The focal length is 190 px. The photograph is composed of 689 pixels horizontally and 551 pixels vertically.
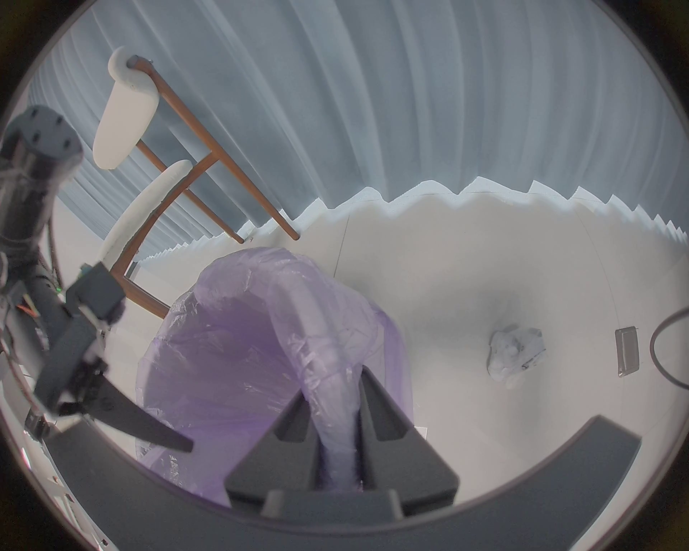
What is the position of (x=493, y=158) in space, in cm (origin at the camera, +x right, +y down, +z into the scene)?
(43.5, -34.3, 39.2)

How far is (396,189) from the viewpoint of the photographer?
520mm

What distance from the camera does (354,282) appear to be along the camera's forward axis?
473 millimetres

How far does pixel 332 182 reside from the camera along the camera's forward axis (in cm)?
54.4

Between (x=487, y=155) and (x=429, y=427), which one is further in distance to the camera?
(x=487, y=155)

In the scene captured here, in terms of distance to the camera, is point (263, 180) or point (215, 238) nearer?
point (263, 180)

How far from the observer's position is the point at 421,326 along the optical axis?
0.37 m

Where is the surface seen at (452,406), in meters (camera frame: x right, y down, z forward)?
(0.201, 0.243, 0.269)

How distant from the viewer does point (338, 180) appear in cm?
54.6

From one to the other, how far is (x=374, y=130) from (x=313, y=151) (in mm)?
178

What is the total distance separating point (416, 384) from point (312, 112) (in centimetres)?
65.9

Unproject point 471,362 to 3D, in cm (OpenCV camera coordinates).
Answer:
(24.8, 16.9, 29.8)

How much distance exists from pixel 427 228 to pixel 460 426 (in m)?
0.47

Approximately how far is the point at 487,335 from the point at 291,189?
0.70 metres

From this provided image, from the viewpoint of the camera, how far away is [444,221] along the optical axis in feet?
1.56

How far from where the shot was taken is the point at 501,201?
1.428 ft

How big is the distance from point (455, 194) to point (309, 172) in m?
0.46

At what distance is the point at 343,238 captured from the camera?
566 millimetres

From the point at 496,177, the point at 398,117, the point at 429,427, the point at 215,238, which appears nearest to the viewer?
the point at 429,427

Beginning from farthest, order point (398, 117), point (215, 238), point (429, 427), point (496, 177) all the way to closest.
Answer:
point (215, 238) > point (496, 177) > point (398, 117) > point (429, 427)

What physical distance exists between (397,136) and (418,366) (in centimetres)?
54.1

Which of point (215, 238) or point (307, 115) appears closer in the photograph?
point (307, 115)

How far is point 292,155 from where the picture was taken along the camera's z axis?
51.2cm
